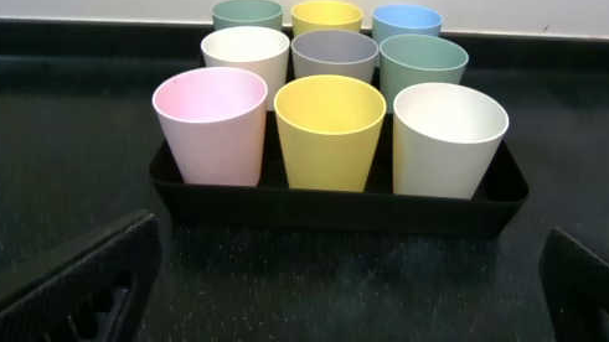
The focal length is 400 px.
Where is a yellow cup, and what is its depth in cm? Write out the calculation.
Position in the image: (329, 105)
Endpoints: (325, 188), (331, 76)
Size in the image = sqrt((331 - 325)^2 + (188 - 76)^2) = 112 px
Actual size: about 8.2 cm
Depth = focal length * actual size / size in the image = 400 * 8.2 / 112 = 29.3 cm
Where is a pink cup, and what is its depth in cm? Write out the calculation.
Position in the image: (210, 99)
Endpoints: (207, 184), (211, 67)
Size in the image = sqrt((211 - 207)^2 + (184 - 67)^2) = 117 px
Actual size: about 8.6 cm
Depth = focal length * actual size / size in the image = 400 * 8.6 / 117 = 29.4 cm
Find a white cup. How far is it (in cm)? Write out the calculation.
Position in the image: (450, 119)
Endpoints: (450, 84), (450, 196)
Size in the image = 196 - 84 = 112 px
Actual size: about 8.0 cm
Depth = focal length * actual size / size in the image = 400 * 8.0 / 112 = 28.6 cm
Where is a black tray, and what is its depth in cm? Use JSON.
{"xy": [271, 205], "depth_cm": 27.5}
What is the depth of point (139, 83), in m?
0.456
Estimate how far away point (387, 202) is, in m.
0.271
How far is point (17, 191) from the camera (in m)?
0.310
